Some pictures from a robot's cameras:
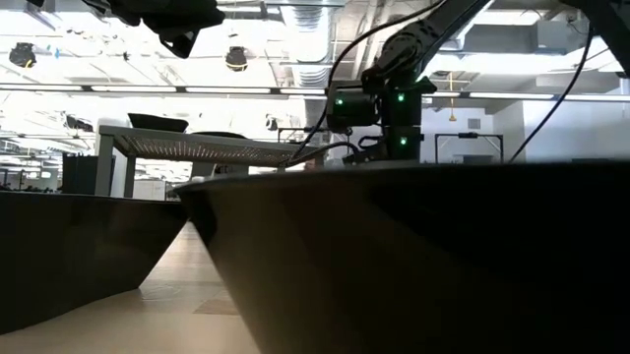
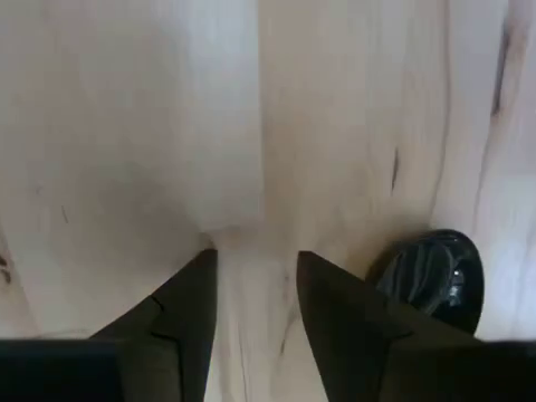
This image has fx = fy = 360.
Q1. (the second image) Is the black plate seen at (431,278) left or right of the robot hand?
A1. Right

